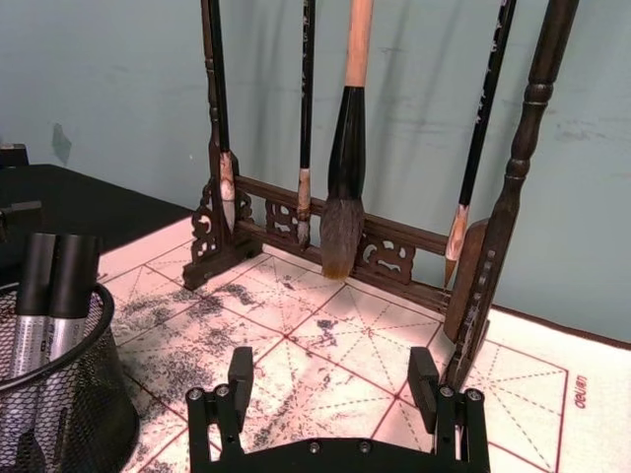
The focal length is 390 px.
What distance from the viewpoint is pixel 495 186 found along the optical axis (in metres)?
0.34

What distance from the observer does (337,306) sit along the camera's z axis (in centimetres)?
35.7

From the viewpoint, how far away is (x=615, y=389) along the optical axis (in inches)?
10.83

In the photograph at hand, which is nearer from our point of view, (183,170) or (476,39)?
(476,39)

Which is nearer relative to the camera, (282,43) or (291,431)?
(291,431)

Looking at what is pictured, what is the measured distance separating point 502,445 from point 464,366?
50 millimetres

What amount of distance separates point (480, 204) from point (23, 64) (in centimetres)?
74.1

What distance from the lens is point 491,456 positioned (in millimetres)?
231

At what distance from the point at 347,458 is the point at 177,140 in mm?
497

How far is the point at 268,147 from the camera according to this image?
17.64 inches

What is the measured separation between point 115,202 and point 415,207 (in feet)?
1.40

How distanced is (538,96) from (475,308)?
0.13m

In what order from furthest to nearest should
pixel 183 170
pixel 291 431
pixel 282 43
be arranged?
pixel 183 170 → pixel 282 43 → pixel 291 431

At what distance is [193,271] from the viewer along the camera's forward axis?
372 mm

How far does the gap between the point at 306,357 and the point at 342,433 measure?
6.9 cm

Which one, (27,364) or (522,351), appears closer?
(27,364)

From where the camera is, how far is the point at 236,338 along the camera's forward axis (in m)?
0.32

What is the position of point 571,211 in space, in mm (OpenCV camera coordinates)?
(209, -21, 313)

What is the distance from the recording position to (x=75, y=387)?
0.18m

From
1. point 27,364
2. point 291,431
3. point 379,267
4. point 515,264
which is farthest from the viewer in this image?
point 515,264

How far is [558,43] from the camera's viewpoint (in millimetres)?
184

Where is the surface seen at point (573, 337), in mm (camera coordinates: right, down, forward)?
(218, 85, 322)

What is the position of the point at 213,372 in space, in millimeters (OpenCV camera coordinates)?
(-73, 100, 284)
